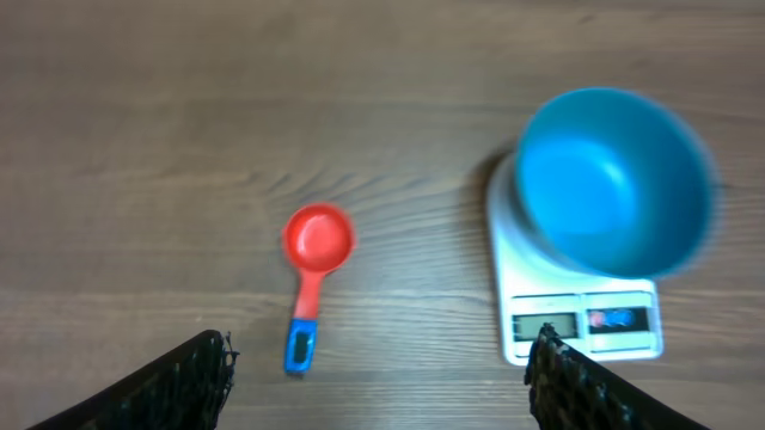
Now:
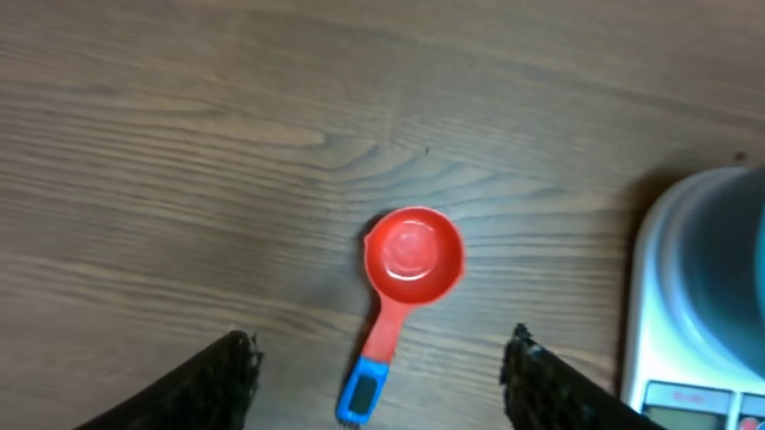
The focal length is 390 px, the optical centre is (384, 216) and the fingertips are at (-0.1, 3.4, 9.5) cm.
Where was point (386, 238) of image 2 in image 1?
[299, 232]
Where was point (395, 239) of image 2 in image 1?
[305, 231]
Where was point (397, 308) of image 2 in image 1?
[314, 277]
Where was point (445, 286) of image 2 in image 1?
[344, 254]
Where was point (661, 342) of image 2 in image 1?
[518, 269]
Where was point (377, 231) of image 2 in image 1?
[289, 225]
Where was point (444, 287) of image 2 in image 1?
[344, 255]
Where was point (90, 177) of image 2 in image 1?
[85, 232]
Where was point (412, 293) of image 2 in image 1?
[322, 264]
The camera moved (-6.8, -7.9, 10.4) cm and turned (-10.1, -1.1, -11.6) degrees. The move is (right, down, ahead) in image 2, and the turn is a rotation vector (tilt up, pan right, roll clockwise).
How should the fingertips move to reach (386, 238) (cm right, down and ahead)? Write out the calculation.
Match in image 1: (299, 232)
Lens distortion: small
Without the rotation = (299, 232) rotated by (10.1, 1.1, 11.6) degrees = (311, 147)
Shift in y = 147 - 238 = -91 px
Pixels from centre = 147 - 216 = -69 px
Depth = (focal length × move down - pixels from centre × move ahead) / shift = (390 × (-7.9) - (-69) × 10.4) / (-91) = (-3081 - (-717.6)) / (-91) = -2363.4 / (-91) = 26.0 cm
Right of the camera = (x - centre x) × depth / focal length = (386 - 384) × 26.0 / 390 = 0.1 cm
Down from the camera = (y - centre y) × depth / focal length = (238 - 216) × 26.0 / 390 = 1.5 cm
From the fingertips = (right, down, depth) - fingertips = (0.1, 1.5, 26.0) - (-0.1, 3.4, 9.5) = (0.2, -1.9, 16.5) cm
Between the fingers? no
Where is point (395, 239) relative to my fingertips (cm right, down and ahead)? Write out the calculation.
Match in image 1: (305, 231)
Lens distortion: small
Without the rotation = (305, 231) rotated by (10.1, 1.1, 11.6) degrees = (317, 147)
Shift in y = 147 - 239 = -92 px
Pixels from centre = 147 - 216 = -69 px
Depth = (focal length × move down - pixels from centre × move ahead) / shift = (390 × (-7.9) - (-69) × 10.4) / (-92) = (-3081 - (-717.6)) / (-92) = -2363.4 / (-92) = 25.7 cm
Right of the camera = (x - centre x) × depth / focal length = (395 - 384) × 25.7 / 390 = 0.7 cm
Down from the camera = (y - centre y) × depth / focal length = (239 - 216) × 25.7 / 390 = 1.5 cm
From the fingertips = (right, down, depth) - fingertips = (0.7, 1.5, 25.7) - (-0.1, 3.4, 9.5) = (0.8, -1.9, 16.2) cm
Between the fingers? no
